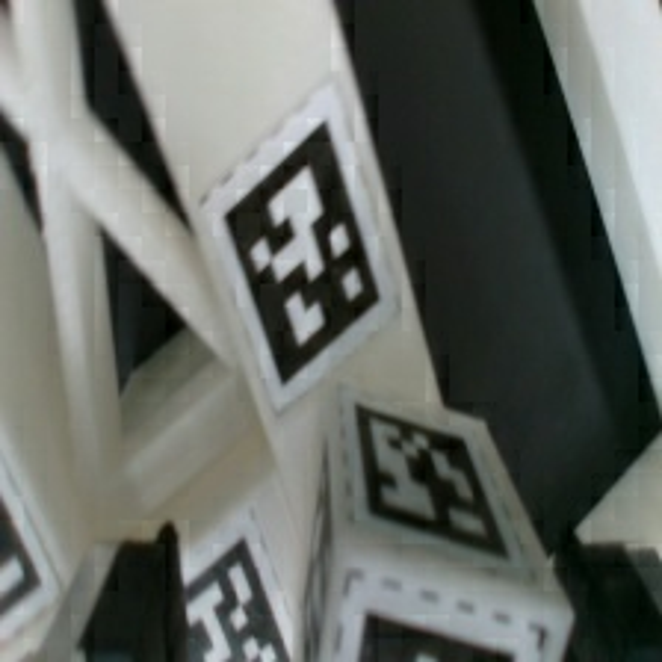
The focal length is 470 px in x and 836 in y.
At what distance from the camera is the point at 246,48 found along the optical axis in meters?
0.07

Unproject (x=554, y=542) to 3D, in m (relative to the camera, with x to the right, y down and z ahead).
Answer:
(0.100, 0.056, 0.216)

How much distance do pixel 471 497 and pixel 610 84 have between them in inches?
4.63

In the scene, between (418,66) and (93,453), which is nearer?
(93,453)

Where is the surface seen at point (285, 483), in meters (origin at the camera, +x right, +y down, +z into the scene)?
(-0.009, 0.016, 0.086)

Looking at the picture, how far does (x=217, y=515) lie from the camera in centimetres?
8.8

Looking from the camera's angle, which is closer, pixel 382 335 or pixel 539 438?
pixel 382 335

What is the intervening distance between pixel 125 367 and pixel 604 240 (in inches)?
7.60

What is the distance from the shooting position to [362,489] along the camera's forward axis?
63 millimetres

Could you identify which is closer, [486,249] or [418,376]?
[418,376]

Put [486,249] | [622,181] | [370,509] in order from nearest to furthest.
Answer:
[370,509] → [622,181] → [486,249]

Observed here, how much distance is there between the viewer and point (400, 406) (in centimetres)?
8.2

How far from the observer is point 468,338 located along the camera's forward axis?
19.3cm

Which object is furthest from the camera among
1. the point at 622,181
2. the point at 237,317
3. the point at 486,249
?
the point at 486,249

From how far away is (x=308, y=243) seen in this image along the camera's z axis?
0.08 meters

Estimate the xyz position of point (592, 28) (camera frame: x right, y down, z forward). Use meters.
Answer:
(0.079, -0.051, 0.144)

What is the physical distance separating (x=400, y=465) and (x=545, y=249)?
14.3cm

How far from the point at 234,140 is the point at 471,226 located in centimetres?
12.9

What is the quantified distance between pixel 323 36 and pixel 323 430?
1.47 inches

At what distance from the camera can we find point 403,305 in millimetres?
82

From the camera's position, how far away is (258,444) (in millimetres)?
89

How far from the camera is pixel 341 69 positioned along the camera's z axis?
2.95 inches

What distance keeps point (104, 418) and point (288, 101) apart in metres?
0.05
